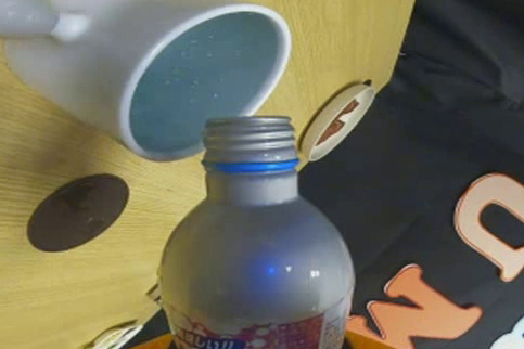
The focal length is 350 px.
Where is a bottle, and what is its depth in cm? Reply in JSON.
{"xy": [254, 260], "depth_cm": 9.7}
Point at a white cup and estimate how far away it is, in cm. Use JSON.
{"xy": [138, 52], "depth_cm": 9.0}
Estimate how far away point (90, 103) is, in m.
0.104
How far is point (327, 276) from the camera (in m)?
0.102
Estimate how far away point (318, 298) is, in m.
0.100
